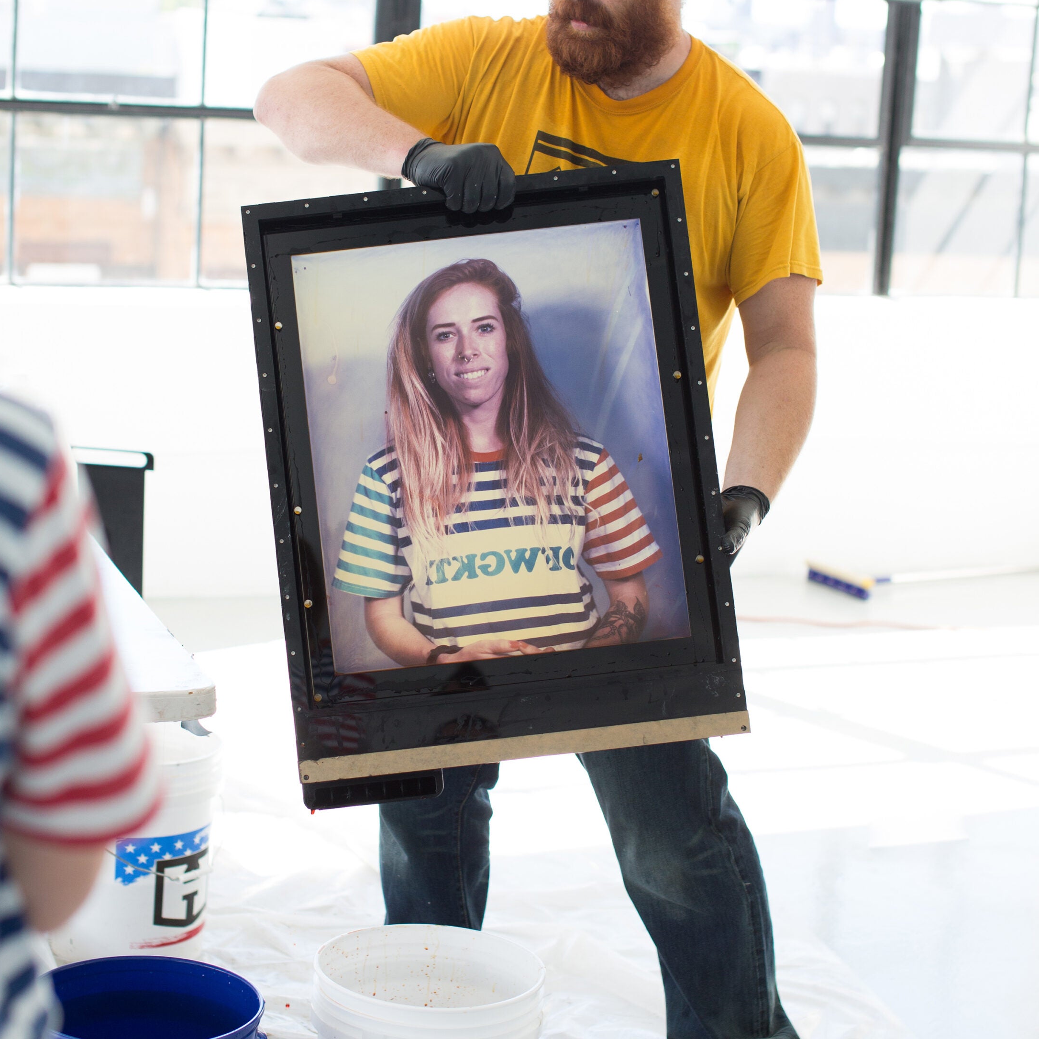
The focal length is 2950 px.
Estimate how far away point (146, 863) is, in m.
3.476
